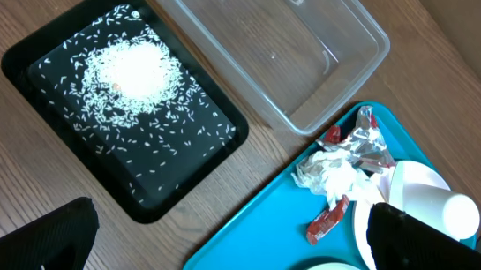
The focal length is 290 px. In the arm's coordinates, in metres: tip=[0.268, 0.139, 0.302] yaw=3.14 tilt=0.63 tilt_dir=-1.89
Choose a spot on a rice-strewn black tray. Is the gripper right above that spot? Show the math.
Rice-strewn black tray: pixel (150, 156)
Where the gripper would land: (181, 166)
Gap right in the picture ≈ -0.042 m
Gap up in the picture ≈ 0.013 m
Picture right, in the arm's axes = (cos(yaw), sin(yaw)) = (cos(3.14), sin(3.14)) = (-1.000, 0.002)
Picture up, in the arm's axes = (-sin(yaw), cos(yaw)) = (-0.002, -1.000)
Move = gap right × picture right + gap up × picture up = -0.042 × (-1.000, 0.002) + 0.013 × (-0.002, -1.000) = (0.042, -0.013) m
Goal = tip + move = (0.268, 0.139) + (0.042, -0.013) = (0.310, 0.126) m
Distance to move = √(0.042² + (-0.013)²) = 0.044 m
Lined up (within 0.02 m)? 0.044 ≥ 0.02, so no
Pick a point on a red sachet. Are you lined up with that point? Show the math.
Red sachet: pixel (326, 221)
Where the gripper would land: (181, 166)
Gap right in the picture ≈ 0.206 m
Gap up in the picture ≈ -0.077 m
Picture right, in the arm's axes = (cos(yaw), sin(yaw)) = (cos(3.14), sin(3.14)) = (-1.000, 0.002)
Picture up, in the arm's axes = (-sin(yaw), cos(yaw)) = (-0.002, -1.000)
Move = gap right × picture right + gap up × picture up = 0.206 × (-1.000, 0.002) + (-0.077) × (-0.002, -1.000) = (-0.206, 0.077) m
Goal = tip + move = (0.268, 0.139) + (-0.206, 0.077) = (0.062, 0.216) m
Distance to move = √((-0.206)² + 0.077²) = 0.220 m
Lined up (within 0.02 m)? 0.220 ≥ 0.02, so no
